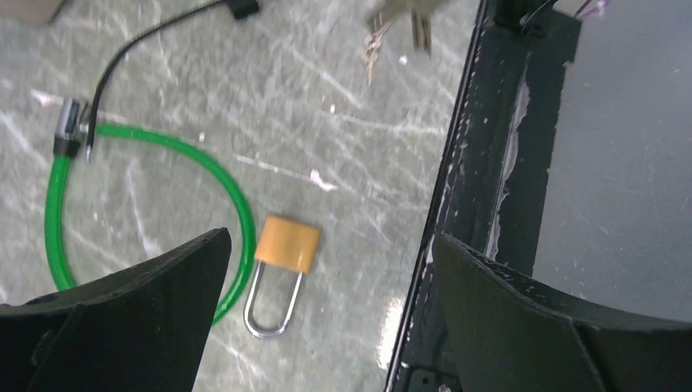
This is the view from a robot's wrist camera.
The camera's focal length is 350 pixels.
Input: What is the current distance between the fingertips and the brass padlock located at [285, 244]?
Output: 20.3 centimeters
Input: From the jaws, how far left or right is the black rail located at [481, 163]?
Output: right: 16.0 centimeters
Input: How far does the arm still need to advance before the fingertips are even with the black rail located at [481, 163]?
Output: 20.4 centimeters
